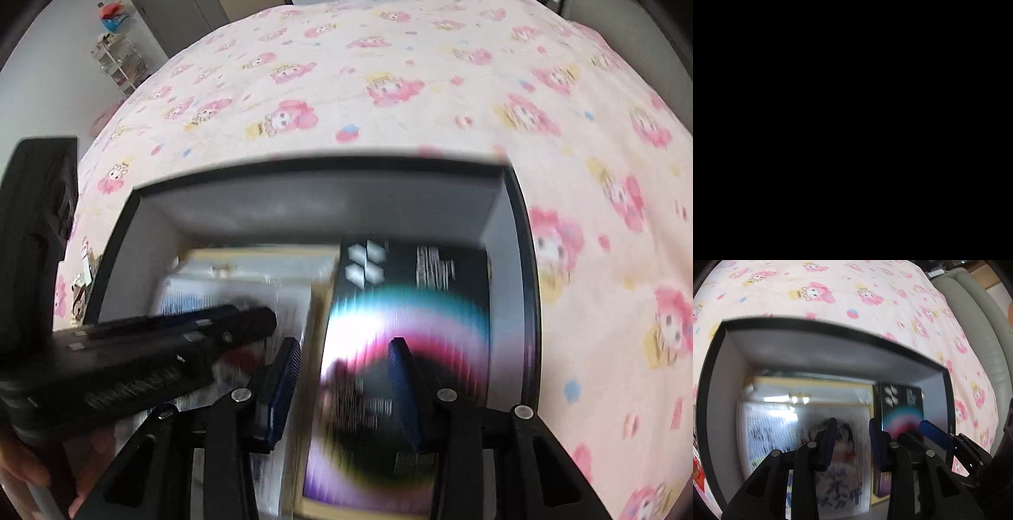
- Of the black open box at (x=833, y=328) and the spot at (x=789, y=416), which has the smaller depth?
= black open box at (x=833, y=328)
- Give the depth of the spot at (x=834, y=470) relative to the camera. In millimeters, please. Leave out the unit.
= 132
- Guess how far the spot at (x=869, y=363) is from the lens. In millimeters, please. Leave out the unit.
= 165
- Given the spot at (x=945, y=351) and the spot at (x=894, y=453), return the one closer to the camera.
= spot at (x=894, y=453)
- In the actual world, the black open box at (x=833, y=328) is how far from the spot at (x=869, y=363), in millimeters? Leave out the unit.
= 76
